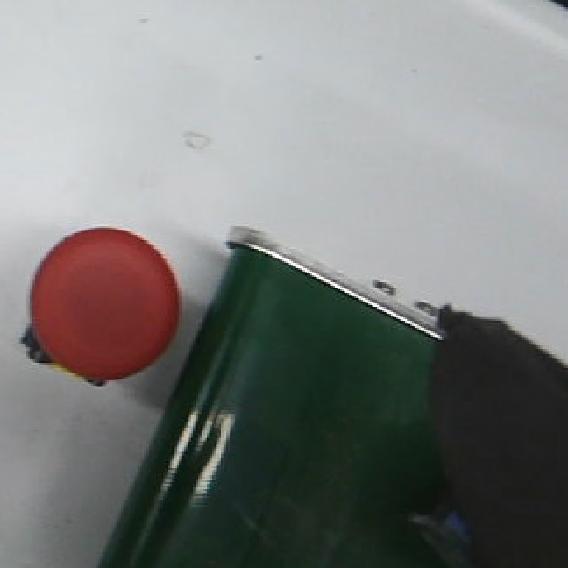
gripper aperture needed for the red button, in cm?
3.7 cm
